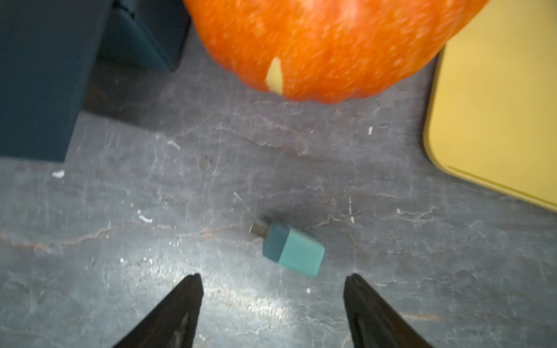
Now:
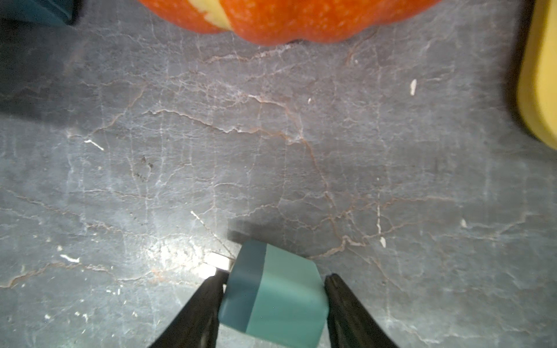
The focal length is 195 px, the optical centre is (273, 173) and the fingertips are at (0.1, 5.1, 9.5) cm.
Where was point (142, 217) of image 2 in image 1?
[201, 193]
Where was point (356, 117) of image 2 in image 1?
[338, 144]
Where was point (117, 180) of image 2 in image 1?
[186, 168]
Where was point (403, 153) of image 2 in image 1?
[364, 167]
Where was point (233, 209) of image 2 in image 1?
[261, 193]
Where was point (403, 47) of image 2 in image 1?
[364, 108]
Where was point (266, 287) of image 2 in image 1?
[291, 236]
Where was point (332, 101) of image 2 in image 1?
[325, 133]
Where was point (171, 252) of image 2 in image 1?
[218, 218]
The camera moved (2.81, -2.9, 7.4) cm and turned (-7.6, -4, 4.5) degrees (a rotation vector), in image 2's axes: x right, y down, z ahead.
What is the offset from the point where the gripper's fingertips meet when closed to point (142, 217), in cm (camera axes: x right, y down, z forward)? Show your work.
Match in image 1: (201, 193)
Lens distortion: small
With the camera's turn undone = (201, 193) rotated by (7.6, 4, -4.5) degrees = (217, 172)
Shift in x = 217 - 142 = 75 px
Pixels from centre = 217 - 273 = -56 px
Depth = (focal length * move right - pixels from centre * move ahead) / shift = (195 * 2.81 - (-56) * 7.4) / 75 = (547.95 - (-414.4)) / 75 = 962.35 / 75 = 12.8 cm
Right of the camera ~ -8.6 cm
Down from the camera ~ 2.7 cm
Offset = (right, down, depth) - fingertips = (-8.6, 2.7, 12.8) - (0.1, 5.1, 9.5) = (-8.7, -2.4, 3.3) cm
Is that point where the fingertips would close? no
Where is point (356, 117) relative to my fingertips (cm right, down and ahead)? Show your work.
Match in image 1: (338, 144)
Lens distortion: small
With the camera's turn undone = (338, 144) rotated by (7.6, 4, -4.5) degrees = (352, 110)
Shift in y = 110 - 117 = -7 px, too small to triangulate
Estimated depth ~ 12.0 cm
Right of the camera ~ 5.1 cm
Down from the camera ~ -3.2 cm
Offset = (right, down, depth) - fingertips = (5.1, -3.2, 12.0) - (0.1, 5.1, 9.5) = (5.0, -8.3, 2.5) cm
Is that point where the fingertips would close? no
